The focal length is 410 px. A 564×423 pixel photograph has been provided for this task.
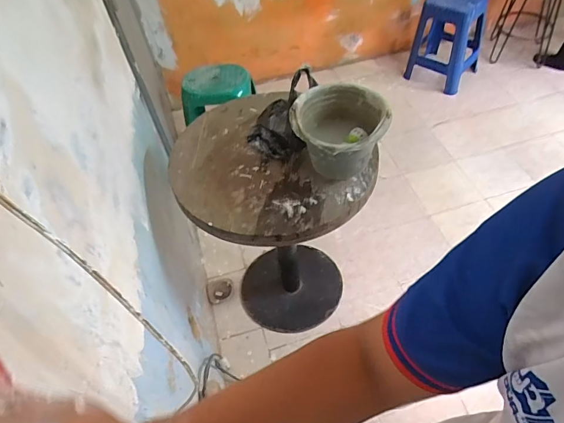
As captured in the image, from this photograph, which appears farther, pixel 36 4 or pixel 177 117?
pixel 177 117

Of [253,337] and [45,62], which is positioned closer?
[45,62]

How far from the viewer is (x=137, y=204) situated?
3.450 ft

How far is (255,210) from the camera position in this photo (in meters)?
1.06

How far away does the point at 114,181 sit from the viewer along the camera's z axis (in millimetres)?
922

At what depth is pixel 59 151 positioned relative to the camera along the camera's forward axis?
666mm

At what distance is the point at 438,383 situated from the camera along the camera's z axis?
328 mm

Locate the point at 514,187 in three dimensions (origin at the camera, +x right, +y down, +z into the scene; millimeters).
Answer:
(1150, -122, 1971)

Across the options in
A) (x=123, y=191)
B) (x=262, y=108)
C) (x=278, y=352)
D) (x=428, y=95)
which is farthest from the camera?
(x=428, y=95)

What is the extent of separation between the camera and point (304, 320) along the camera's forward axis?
1.71m

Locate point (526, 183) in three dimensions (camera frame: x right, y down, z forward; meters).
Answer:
(1.236, -0.143, 2.006)

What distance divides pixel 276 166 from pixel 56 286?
0.71 meters

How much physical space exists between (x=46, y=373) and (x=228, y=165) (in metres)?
0.82

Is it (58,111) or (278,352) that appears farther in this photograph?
(278,352)

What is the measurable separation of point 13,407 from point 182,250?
1335 millimetres

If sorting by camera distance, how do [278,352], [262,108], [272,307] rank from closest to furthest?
[262,108], [278,352], [272,307]

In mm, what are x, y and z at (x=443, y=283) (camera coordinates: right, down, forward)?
(131, 58, 321)

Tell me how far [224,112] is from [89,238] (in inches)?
30.17

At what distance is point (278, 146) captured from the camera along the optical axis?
1180 mm

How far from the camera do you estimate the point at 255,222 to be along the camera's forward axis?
3.414ft

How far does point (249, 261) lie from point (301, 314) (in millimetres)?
345

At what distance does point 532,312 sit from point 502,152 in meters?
2.29

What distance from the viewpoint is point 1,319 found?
15.83 inches
